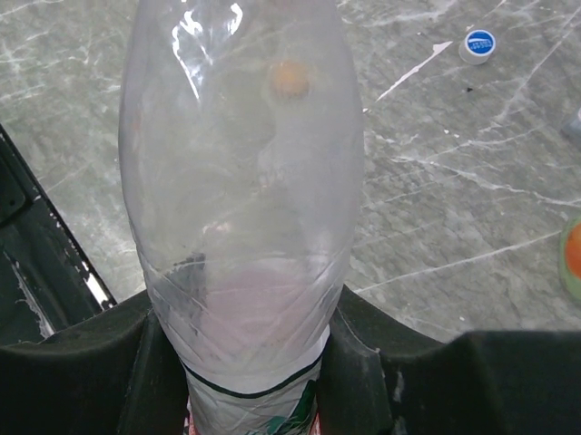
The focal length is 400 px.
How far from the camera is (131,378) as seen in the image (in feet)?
0.240

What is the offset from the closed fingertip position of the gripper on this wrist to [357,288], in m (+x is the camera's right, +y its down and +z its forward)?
(0.076, 0.049, 0.226)

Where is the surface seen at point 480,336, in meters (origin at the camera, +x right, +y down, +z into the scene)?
(0.016, 0.010, 0.035)

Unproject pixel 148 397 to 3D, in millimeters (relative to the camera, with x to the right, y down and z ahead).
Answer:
(-31, 39, 83)

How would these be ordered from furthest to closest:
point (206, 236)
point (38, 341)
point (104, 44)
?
1. point (104, 44)
2. point (38, 341)
3. point (206, 236)

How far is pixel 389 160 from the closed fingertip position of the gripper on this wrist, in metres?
0.279

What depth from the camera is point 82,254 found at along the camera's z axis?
39.2 cm

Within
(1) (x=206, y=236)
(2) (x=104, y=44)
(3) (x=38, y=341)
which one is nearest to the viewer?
(1) (x=206, y=236)

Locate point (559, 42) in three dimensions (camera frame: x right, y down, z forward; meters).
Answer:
(0.272, -0.178, 0.408)

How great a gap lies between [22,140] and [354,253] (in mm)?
379

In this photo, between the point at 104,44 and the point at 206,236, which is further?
the point at 104,44

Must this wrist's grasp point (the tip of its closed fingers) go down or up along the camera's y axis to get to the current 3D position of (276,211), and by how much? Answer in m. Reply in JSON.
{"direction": "up", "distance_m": 0.019}

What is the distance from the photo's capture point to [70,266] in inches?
15.34

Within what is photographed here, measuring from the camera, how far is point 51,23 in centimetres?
44.0

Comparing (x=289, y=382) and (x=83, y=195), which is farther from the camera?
(x=83, y=195)

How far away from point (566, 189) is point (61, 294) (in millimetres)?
503

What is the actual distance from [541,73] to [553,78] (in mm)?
12

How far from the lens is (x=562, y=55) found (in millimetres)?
405

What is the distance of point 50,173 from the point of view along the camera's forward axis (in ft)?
1.342

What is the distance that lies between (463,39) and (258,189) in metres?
0.423

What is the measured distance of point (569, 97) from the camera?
0.397 m

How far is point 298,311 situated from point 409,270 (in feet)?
1.032

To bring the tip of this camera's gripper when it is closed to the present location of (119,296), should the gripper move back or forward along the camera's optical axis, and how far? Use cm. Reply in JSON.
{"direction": "forward", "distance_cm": 23.4}

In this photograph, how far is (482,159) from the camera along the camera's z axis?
0.391 m

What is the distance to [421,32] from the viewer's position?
417 millimetres

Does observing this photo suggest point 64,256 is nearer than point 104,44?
Yes

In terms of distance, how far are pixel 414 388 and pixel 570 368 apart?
0.75 inches
